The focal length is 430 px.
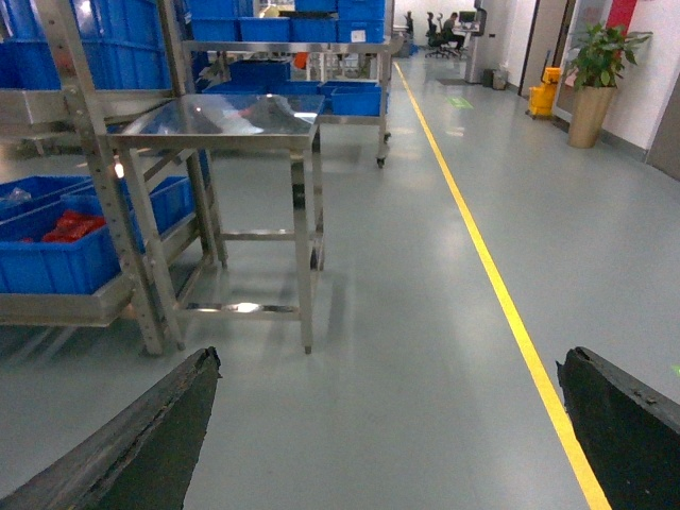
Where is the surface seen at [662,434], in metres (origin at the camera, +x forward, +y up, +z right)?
(0.073, -0.029, 0.054)

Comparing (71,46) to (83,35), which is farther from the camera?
(83,35)

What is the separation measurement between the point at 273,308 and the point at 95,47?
3.294 feet

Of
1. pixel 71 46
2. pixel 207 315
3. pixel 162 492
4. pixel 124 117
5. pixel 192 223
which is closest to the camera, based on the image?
pixel 162 492

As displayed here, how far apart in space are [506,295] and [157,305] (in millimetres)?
1413

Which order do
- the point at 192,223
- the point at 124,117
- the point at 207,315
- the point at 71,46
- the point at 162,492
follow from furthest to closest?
the point at 192,223 → the point at 207,315 → the point at 124,117 → the point at 71,46 → the point at 162,492

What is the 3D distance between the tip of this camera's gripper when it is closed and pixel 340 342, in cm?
153.1

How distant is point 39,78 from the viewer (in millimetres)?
1383

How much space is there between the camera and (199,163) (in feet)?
5.760

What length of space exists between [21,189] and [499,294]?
7.048ft

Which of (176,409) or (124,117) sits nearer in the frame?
(176,409)

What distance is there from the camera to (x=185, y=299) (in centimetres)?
170.1

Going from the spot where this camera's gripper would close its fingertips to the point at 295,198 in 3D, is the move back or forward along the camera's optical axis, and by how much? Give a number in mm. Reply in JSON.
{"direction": "forward", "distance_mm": 1116}

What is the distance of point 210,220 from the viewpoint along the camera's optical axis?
75.79 inches

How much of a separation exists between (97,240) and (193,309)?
1.221ft

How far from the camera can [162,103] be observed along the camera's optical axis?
1.522 m

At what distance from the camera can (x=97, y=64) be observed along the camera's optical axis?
4.445 ft

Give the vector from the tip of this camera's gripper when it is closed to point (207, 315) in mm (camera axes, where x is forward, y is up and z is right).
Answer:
(1368, -151, -490)

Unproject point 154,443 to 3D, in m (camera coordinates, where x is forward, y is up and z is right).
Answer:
(0.073, -0.031, -0.033)

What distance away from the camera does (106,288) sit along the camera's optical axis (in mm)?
1266

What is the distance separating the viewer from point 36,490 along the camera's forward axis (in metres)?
0.060

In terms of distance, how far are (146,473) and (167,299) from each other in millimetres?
1486

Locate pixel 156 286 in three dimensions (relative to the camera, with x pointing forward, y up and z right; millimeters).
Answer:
(1405, -72, -628)

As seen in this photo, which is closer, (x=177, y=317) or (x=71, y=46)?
(x=71, y=46)

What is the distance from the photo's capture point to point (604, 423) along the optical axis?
86 millimetres

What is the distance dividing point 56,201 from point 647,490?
1913mm

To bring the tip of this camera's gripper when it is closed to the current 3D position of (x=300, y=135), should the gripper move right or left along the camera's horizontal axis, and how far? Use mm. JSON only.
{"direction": "left", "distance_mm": 135}
